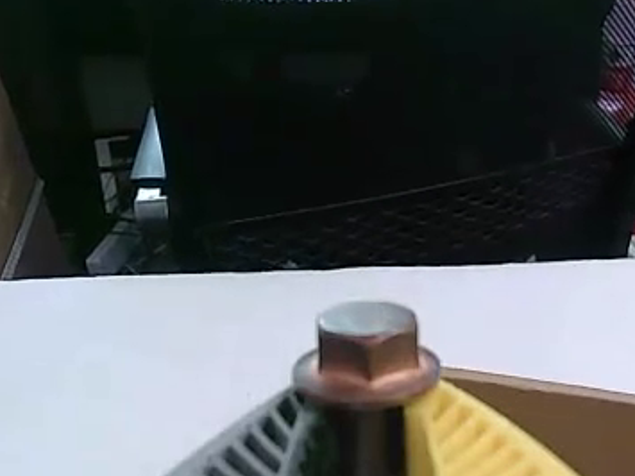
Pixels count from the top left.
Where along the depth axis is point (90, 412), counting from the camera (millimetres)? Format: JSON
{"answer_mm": 330}

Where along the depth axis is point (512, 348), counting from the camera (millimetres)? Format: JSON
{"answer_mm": 399}

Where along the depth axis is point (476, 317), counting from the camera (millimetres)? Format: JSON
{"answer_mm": 417}

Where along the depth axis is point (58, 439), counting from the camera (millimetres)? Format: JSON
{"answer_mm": 317}

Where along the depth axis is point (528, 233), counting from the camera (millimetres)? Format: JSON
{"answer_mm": 705}

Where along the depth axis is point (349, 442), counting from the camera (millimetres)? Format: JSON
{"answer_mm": 119}

